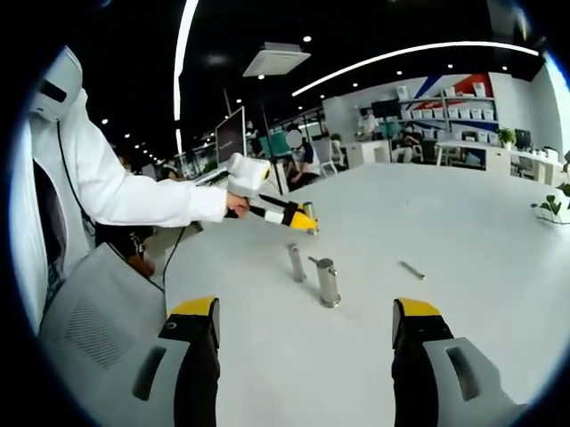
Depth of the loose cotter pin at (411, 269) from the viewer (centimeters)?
approximately 23.1 cm

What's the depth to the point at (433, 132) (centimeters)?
approximately 366.5 cm

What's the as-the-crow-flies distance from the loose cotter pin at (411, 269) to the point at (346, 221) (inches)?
approximately 8.7 in

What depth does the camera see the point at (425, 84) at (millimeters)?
approximately 3253 mm

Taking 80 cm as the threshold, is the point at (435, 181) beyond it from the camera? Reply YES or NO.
NO

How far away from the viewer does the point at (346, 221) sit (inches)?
approximately 17.1 in

